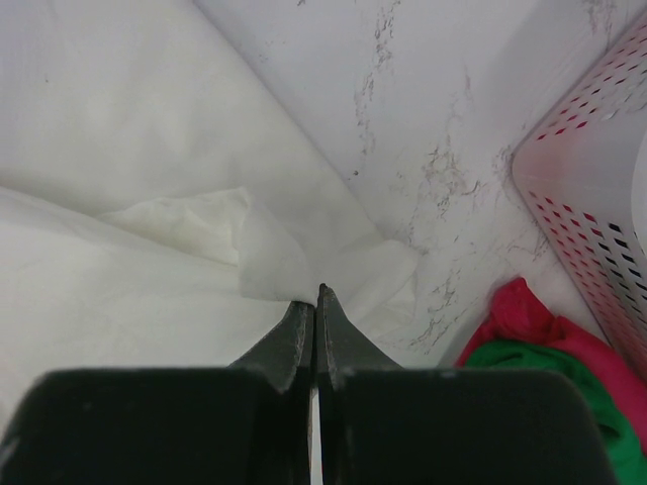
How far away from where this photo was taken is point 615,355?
25.7cm

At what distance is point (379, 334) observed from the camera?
0.227 meters

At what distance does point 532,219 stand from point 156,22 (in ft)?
0.789

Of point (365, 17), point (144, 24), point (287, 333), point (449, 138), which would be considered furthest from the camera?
point (449, 138)

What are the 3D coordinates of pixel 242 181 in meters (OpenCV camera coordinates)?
(-0.038, -0.030, 0.189)

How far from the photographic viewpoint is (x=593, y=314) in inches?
11.68

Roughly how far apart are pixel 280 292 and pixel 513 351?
147 mm

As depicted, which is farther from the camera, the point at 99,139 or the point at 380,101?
the point at 380,101

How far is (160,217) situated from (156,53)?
70 millimetres

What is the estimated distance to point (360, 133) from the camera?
205 millimetres

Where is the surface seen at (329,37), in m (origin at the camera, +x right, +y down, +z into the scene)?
(0.004, -0.100, 0.190)

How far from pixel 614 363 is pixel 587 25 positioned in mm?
215

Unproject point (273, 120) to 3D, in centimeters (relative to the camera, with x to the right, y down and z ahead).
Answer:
(-2.3, -5.9, 18.8)

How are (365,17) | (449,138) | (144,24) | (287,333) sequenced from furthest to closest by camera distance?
(449,138), (365,17), (144,24), (287,333)

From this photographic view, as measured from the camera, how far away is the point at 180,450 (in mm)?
30

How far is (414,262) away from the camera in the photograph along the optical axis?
0.715 feet

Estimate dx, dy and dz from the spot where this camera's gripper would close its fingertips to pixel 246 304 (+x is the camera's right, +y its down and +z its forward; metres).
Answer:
(-0.034, 0.008, 0.038)

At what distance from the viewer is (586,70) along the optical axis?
249 mm

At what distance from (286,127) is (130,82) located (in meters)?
0.070

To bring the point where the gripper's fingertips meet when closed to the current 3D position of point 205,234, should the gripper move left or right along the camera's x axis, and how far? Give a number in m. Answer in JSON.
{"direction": "left", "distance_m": 0.051}

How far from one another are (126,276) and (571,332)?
10.30 inches

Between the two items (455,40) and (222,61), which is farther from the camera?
(455,40)

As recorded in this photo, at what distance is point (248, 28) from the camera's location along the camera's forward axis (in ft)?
0.581

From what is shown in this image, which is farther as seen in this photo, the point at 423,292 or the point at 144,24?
the point at 423,292

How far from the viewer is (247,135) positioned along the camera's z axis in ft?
0.610

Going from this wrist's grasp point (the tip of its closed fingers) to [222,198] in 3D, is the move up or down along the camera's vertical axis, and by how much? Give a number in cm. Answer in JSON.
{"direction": "up", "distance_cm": 4.1}

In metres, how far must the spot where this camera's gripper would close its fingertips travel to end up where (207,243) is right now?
0.063
